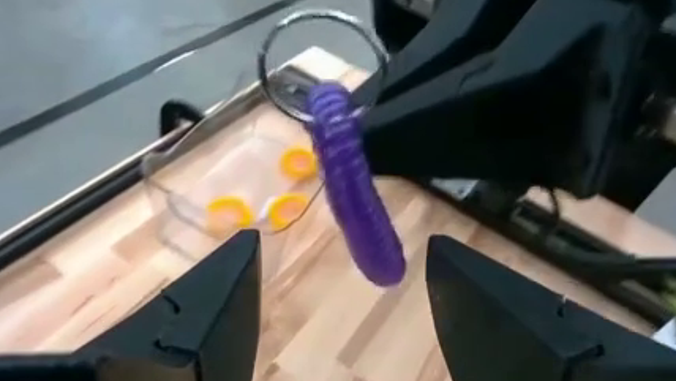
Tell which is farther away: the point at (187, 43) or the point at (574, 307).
the point at (187, 43)

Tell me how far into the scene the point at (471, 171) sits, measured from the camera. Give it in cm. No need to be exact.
about 15cm

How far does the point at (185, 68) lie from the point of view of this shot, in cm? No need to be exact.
about 207cm

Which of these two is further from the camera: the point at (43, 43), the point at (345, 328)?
the point at (43, 43)

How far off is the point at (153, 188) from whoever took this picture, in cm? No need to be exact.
about 61cm

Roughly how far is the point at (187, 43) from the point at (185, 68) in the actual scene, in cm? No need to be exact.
about 20cm

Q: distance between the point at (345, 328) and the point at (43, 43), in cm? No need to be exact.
about 205cm

